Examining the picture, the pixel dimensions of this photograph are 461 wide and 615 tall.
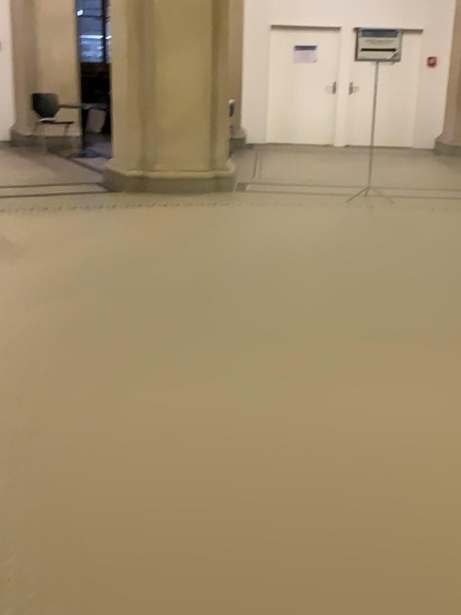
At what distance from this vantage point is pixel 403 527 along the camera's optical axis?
7.96ft

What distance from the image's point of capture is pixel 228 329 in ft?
13.4

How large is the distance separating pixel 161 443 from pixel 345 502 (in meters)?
0.73

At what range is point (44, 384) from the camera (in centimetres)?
339

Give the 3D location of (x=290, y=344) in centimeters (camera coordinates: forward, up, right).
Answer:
(391, -19, 30)

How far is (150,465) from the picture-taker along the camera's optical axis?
9.08 feet

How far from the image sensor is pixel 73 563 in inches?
88.0

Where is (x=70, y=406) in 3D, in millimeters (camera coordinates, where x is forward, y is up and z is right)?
(3193, -398, -642)

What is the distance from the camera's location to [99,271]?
197 inches

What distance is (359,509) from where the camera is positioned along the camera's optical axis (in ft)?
8.27

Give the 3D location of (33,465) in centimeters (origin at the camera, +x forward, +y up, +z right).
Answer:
(275, -54, -68)

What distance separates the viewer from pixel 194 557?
7.45ft

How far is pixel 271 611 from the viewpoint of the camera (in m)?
2.05
